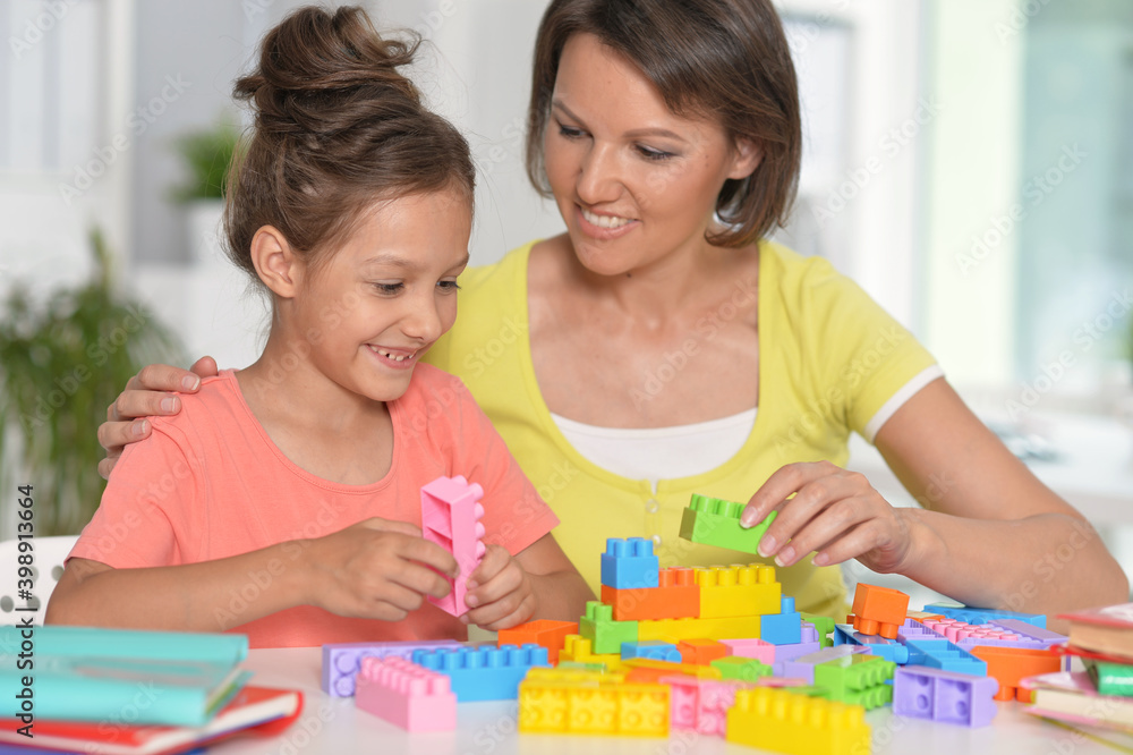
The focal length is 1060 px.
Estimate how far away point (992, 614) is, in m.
1.182
